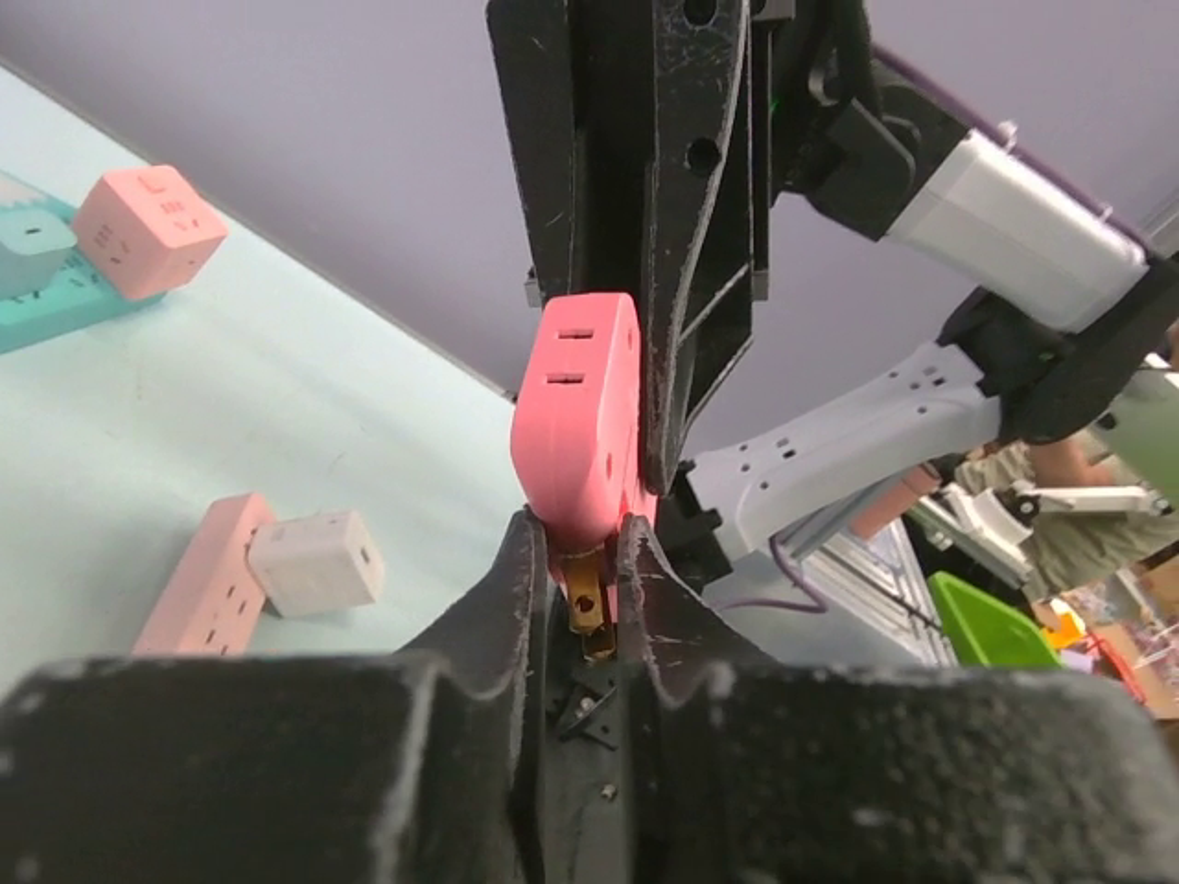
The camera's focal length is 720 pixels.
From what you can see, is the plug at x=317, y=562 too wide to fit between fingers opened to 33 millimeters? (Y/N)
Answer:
Y
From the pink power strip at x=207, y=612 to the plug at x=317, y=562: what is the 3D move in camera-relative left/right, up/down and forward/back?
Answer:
right by 39 millimeters, then up by 18 millimeters, then forward by 41 millimeters
